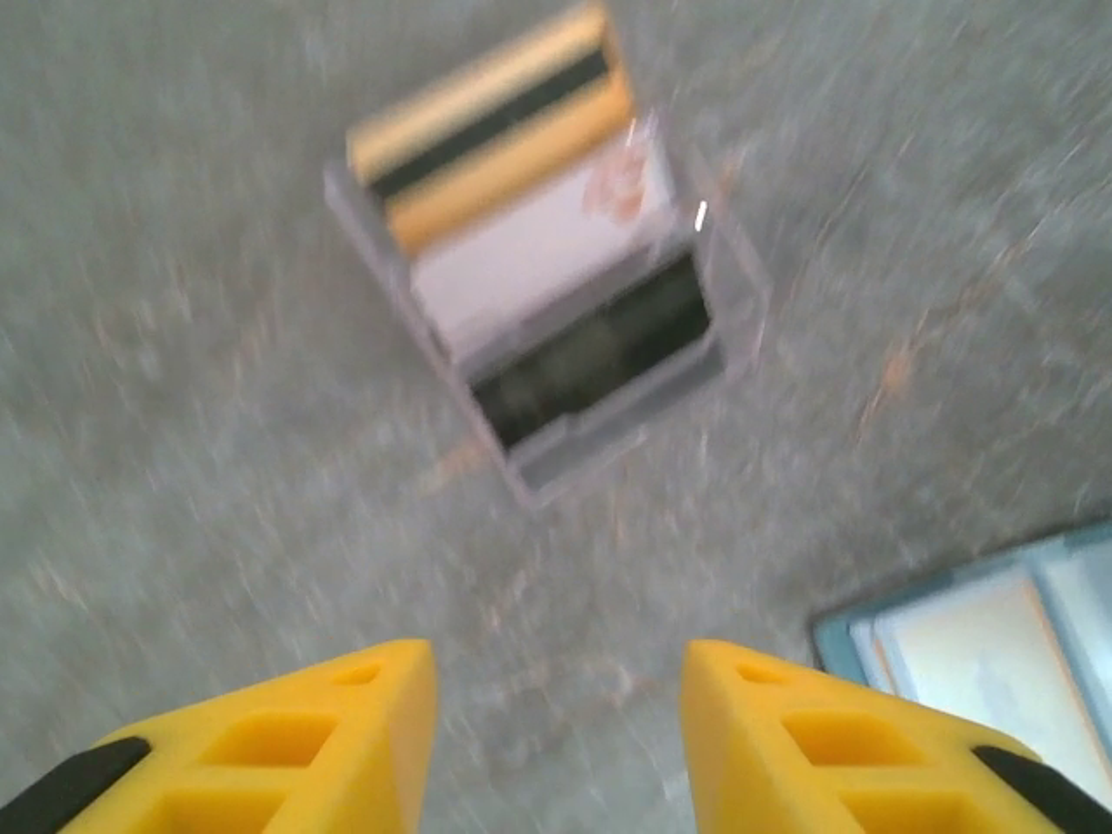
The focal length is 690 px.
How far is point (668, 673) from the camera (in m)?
0.245
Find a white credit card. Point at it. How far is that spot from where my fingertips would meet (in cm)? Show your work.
Where the fingertips would meet: pixel (556, 671), depth ≈ 9.4 cm
White credit card: pixel (489, 277), depth ≈ 21.3 cm
Forward = object depth - fingertip depth = 21.3 - 9.4 = 11.9 cm
Right of the fingertips ≈ -1.9 cm
Down from the fingertips ≈ -7.9 cm
Total distance = √(forward² + right² + down²) = √(11.9² + (-1.9)² + (-7.9)²) = 14.4 cm
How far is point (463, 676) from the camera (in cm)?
24.2
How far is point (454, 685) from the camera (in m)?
0.242
